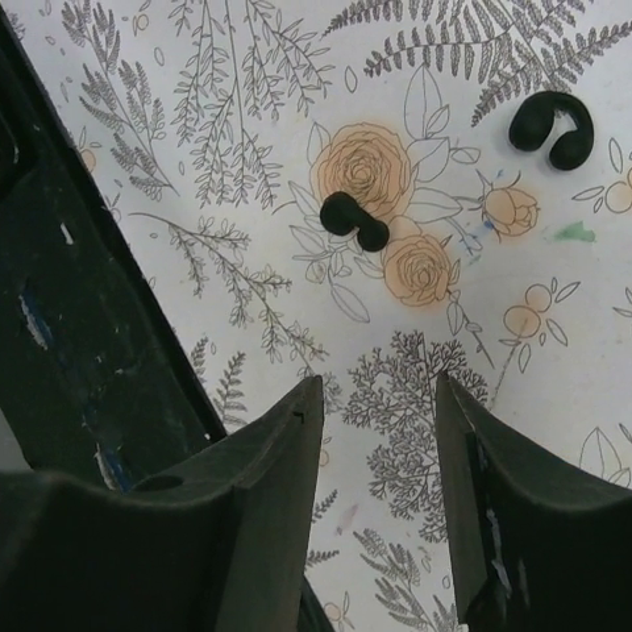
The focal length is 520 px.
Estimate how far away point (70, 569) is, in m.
0.037
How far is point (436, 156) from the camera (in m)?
0.186
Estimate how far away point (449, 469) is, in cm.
12.0
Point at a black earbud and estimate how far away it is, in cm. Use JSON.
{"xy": [531, 128], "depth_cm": 16.3}
